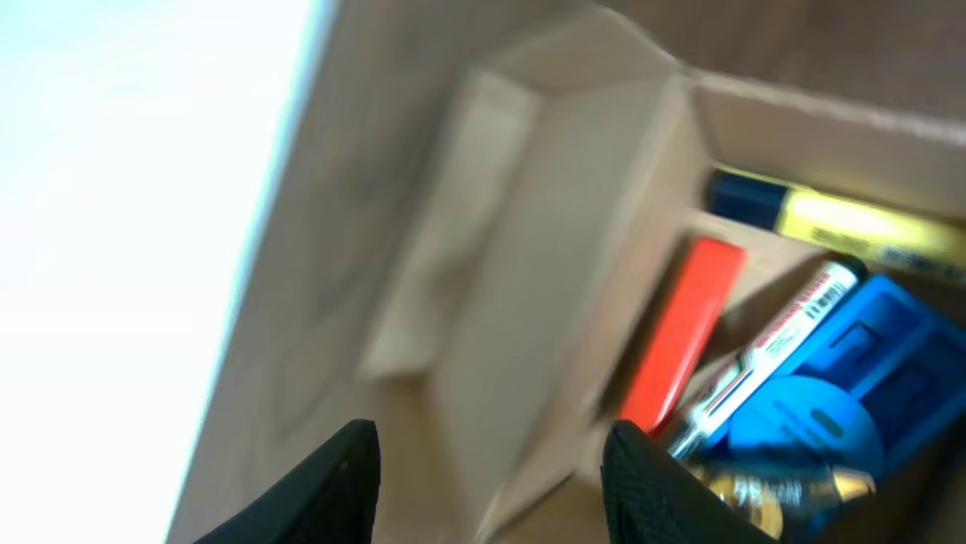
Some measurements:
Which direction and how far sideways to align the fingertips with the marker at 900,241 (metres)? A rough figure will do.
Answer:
0.17 metres to the right
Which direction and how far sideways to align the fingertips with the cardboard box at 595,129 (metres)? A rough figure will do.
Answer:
0.05 metres to the right
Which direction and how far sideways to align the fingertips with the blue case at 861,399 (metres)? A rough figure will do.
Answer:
0.15 metres to the right
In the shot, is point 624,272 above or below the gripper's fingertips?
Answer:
Above
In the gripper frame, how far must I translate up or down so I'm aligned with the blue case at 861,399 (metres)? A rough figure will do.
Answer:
0.06 metres down
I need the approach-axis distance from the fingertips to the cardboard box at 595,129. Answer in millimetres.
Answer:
Around 147 millimetres
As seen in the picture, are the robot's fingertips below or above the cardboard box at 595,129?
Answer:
Below
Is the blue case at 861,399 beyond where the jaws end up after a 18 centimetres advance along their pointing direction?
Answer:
No
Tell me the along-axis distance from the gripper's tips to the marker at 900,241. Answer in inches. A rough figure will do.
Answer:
Around 4 inches
